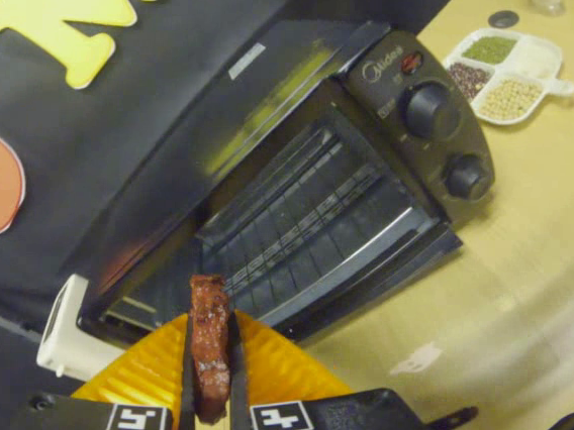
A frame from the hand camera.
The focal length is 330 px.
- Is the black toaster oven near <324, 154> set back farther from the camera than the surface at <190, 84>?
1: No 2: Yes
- 1
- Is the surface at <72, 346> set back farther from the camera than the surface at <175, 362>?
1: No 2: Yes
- 2
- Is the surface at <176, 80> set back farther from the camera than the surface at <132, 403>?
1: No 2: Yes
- 2
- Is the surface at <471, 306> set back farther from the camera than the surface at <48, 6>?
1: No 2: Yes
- 1
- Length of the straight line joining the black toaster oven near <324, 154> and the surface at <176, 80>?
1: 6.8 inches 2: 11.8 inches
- 2
